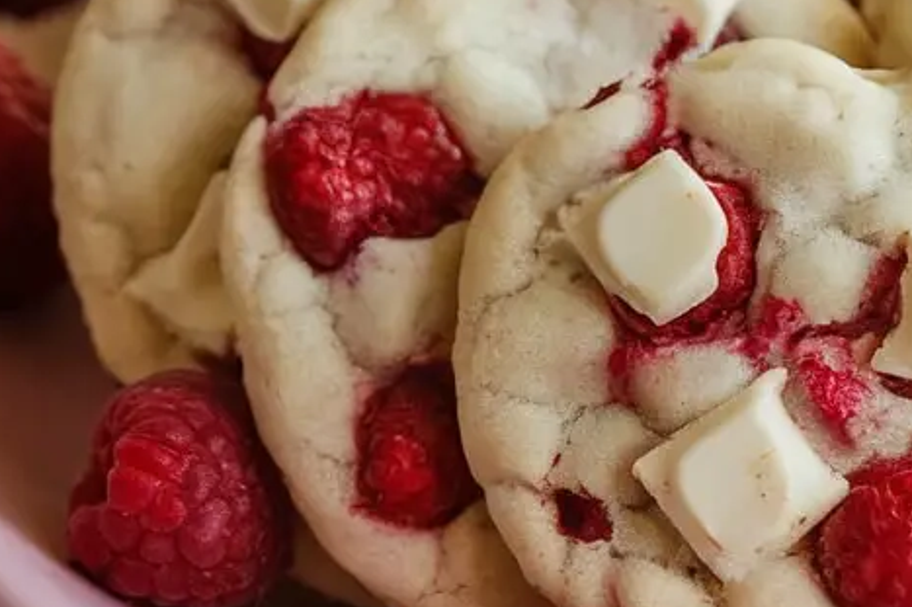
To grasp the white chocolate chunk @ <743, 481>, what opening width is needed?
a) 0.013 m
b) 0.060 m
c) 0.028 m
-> a) 0.013 m
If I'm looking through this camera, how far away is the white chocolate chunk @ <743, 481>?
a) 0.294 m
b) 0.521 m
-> a) 0.294 m
